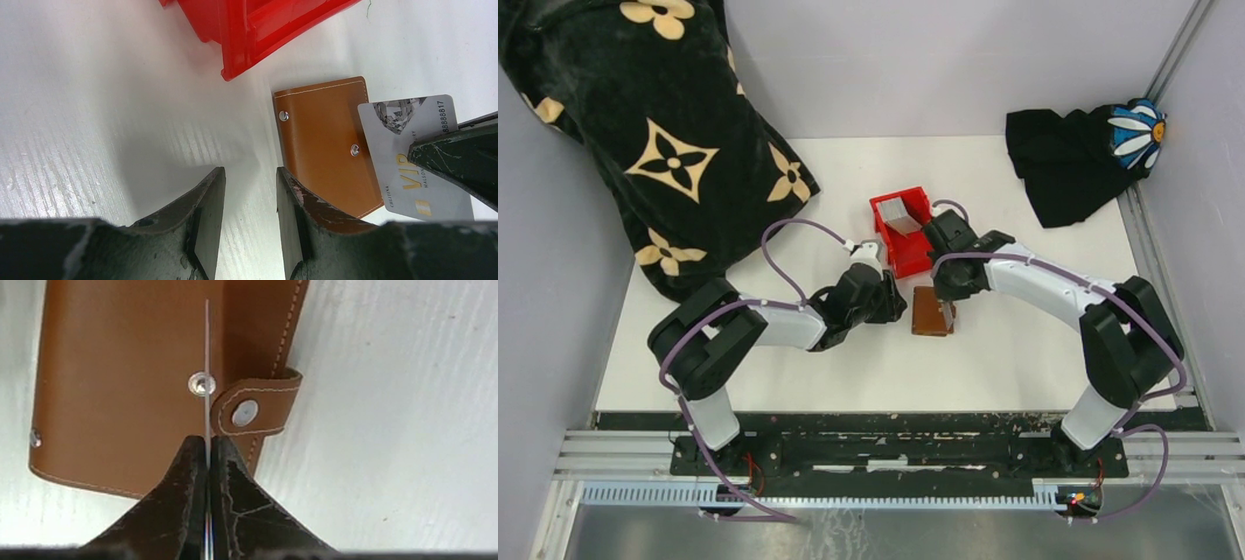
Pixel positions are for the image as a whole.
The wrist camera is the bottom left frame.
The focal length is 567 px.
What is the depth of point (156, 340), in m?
0.18
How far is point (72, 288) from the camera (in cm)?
17.5
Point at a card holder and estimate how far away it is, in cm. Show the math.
Position in the image: (133, 368)
Opposite edges: (41, 334), (286, 363)
Apparent size = sqrt((286 - 41)^2 + (363 - 334)^2) = 247 px
True size: about 8.1 cm
Distance from the camera = focal length * true size / apparent size = 567 * 8.1 / 247 = 18.6 cm
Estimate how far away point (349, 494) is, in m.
0.22
